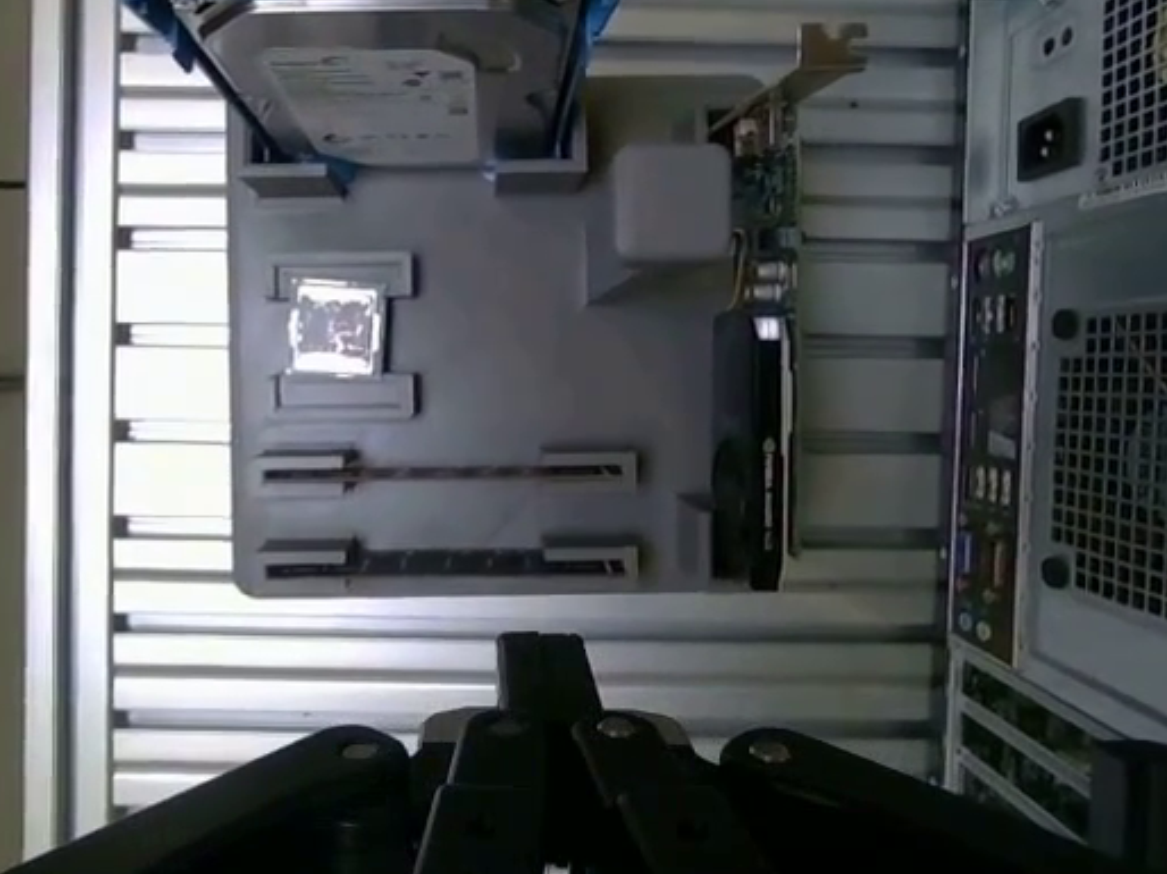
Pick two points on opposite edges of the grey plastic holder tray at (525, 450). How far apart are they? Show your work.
Real span ~ 16.5 cm
Opposite edges: (490, 178), (490, 593)
Span in pixels = 593 - 178 = 415 px
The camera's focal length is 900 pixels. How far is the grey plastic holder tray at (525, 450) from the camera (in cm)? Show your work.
Distance from the camera = focal length * real span / span in pixels = 900 * 16.5 / 415 = 35.8 cm
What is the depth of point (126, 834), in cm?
8.9
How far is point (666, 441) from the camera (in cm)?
35.7
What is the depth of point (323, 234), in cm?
35.6
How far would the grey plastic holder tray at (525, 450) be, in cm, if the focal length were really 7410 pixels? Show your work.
Distance from the camera = focal length * real span / span in pixels = 7410 * 16.5 / 415 = 294.6 cm
